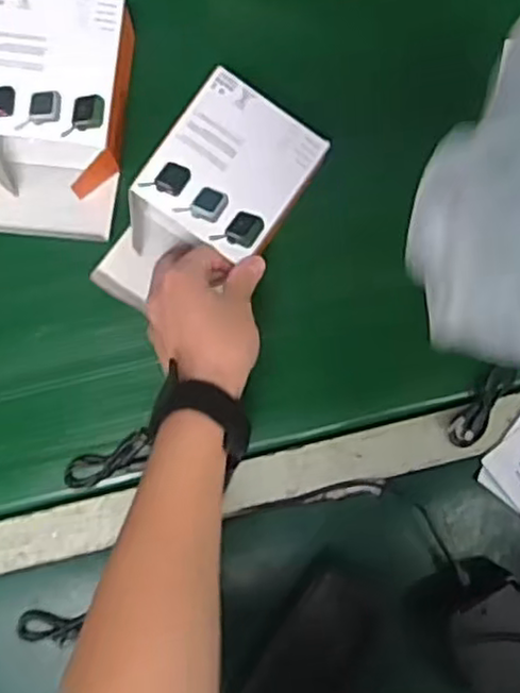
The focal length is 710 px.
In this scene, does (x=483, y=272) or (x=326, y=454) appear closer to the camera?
(x=483, y=272)

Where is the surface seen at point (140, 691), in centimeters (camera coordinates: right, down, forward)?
(-5.5, 15.8, 32.5)

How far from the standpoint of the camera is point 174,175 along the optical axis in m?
0.504

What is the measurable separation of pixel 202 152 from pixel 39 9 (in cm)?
15.5

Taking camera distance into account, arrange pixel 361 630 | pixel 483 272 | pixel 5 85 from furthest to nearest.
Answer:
pixel 361 630 > pixel 5 85 > pixel 483 272

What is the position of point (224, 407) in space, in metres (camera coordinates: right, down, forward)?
(-0.021, 0.036, 0.423)

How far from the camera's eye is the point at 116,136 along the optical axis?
20.70 inches

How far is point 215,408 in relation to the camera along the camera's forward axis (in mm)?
422

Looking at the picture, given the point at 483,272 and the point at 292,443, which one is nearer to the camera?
the point at 483,272

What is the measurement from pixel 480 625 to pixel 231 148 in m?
0.382

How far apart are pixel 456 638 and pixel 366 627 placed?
0.072 metres

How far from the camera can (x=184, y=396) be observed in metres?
0.427

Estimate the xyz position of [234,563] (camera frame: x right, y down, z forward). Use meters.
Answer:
(-0.020, 0.167, 0.546)

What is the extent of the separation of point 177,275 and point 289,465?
182 millimetres

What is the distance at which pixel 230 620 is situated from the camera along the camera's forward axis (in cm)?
54.3

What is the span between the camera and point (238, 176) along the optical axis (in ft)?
1.661

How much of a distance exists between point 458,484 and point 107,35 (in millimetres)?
425

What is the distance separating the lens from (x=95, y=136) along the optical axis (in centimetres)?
50.1

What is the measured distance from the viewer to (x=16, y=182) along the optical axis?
1.813 ft

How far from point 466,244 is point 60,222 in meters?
0.413

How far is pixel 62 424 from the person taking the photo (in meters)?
0.551

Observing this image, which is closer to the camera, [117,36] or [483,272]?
[483,272]

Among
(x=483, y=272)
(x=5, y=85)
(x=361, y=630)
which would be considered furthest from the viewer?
(x=361, y=630)
